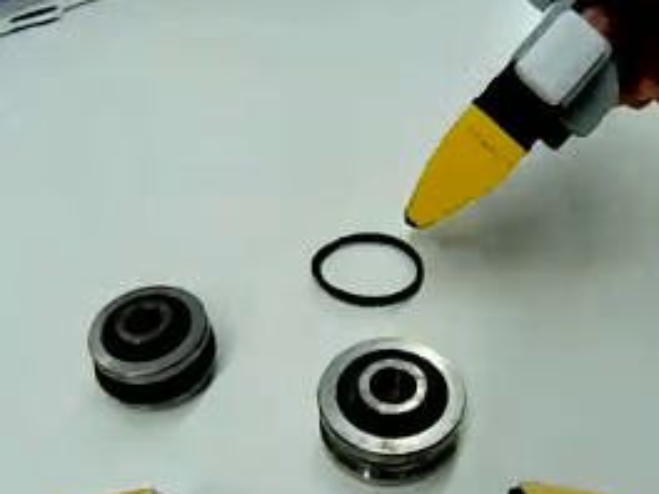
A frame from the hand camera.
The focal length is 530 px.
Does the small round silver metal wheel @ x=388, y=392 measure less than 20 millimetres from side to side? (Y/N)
N
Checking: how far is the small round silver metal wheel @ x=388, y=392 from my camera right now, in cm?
~14.2 centimetres
